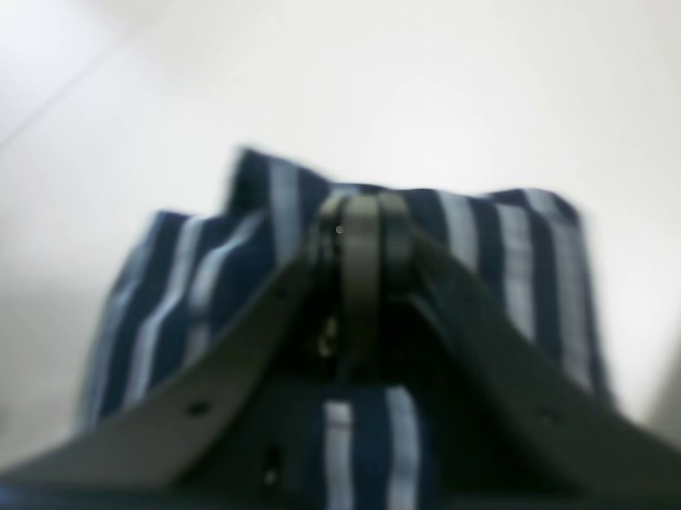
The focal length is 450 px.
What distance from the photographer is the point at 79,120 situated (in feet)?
0.993

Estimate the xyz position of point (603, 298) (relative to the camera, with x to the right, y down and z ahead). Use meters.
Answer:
(0.145, 0.024, 0.241)

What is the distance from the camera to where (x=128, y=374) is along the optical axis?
9.32 inches

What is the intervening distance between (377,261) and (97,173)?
0.257m

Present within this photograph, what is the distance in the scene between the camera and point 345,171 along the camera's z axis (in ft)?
0.908

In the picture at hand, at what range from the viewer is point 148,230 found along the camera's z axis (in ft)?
0.881

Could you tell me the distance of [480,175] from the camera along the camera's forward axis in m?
0.270

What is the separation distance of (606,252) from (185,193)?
24.9 cm

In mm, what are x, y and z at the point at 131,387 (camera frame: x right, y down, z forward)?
(-104, 66, 234)

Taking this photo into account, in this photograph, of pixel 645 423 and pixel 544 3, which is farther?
pixel 544 3

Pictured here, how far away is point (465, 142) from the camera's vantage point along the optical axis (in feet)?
0.910

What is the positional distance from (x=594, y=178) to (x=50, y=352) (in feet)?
1.070

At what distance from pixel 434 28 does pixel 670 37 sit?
6.34 inches

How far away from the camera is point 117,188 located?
0.935 ft

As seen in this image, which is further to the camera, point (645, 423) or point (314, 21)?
point (314, 21)

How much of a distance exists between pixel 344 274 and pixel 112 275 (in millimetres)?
217

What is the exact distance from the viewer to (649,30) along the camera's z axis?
29.5 centimetres

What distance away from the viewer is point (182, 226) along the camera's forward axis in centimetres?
26.3

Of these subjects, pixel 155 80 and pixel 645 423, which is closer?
pixel 645 423

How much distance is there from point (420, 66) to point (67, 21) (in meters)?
0.250

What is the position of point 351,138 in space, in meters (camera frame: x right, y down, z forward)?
(0.007, -0.073, 0.284)
